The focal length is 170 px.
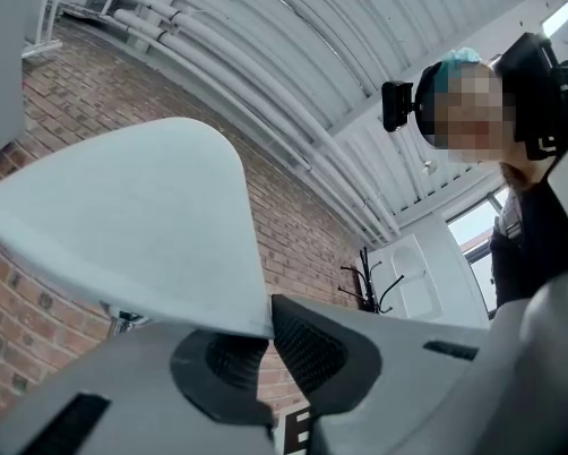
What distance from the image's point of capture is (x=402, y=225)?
96.41 inches

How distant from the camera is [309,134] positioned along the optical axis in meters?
1.539

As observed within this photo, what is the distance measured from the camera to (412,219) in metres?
2.345

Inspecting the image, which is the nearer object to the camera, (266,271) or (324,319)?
(324,319)

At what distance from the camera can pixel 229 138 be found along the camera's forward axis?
3.372ft

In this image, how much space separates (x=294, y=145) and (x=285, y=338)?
1.432 m

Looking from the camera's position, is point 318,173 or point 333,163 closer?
point 318,173

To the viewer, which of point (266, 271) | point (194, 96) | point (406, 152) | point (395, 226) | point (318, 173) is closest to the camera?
point (266, 271)

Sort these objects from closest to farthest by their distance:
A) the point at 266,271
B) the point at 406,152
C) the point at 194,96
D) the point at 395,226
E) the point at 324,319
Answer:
1. the point at 324,319
2. the point at 266,271
3. the point at 194,96
4. the point at 406,152
5. the point at 395,226

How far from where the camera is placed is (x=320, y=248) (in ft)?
4.167

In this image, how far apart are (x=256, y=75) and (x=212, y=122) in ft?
1.451

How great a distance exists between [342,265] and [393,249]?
0.443 meters

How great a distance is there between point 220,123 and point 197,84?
1.366ft

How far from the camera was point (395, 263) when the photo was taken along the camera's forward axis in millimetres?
1261

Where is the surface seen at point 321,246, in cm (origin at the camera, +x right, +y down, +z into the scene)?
(29.0, 14.4, 130.1)

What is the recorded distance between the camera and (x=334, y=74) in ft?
3.745

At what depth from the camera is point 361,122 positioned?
129.4cm

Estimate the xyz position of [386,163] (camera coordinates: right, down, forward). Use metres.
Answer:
(1.272, -0.760, 1.871)

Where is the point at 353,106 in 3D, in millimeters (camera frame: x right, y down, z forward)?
(694, -1138, 1369)

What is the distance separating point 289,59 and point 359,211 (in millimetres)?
1739

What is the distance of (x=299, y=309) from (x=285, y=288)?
0.779 meters

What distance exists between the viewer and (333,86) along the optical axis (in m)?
1.228
